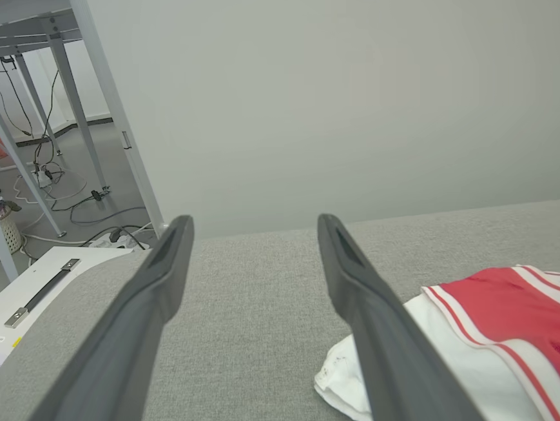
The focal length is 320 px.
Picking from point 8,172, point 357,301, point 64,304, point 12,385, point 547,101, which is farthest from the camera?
point 8,172

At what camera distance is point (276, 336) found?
258 millimetres

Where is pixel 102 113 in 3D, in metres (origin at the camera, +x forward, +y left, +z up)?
(2.469, 1.502, 0.825)

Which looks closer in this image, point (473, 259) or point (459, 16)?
point (473, 259)

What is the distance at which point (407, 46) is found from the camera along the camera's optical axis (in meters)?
0.47

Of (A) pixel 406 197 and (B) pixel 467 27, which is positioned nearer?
(B) pixel 467 27

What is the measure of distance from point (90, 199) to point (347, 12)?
1.40 m

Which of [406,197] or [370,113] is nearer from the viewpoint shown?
[370,113]

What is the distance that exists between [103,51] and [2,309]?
0.56 meters

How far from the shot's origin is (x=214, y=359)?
9.66 inches

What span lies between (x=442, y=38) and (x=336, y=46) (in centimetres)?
14.8

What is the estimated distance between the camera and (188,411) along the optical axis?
0.21m

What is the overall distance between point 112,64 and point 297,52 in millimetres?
304

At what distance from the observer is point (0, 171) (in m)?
1.95

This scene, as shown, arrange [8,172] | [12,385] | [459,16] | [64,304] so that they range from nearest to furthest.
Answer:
[12,385] < [64,304] < [459,16] < [8,172]

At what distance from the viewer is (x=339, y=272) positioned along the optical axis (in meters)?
0.09

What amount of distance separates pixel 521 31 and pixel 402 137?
207mm

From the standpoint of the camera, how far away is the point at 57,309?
33.2 centimetres

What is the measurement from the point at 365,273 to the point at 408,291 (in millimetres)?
225

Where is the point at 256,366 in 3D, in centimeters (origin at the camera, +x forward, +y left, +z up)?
(23.7, 1.8, -11.7)

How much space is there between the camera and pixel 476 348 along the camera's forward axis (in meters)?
0.21

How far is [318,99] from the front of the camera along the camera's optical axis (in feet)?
1.69

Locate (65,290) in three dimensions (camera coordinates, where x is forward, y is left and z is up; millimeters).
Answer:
(368, 272, -103)
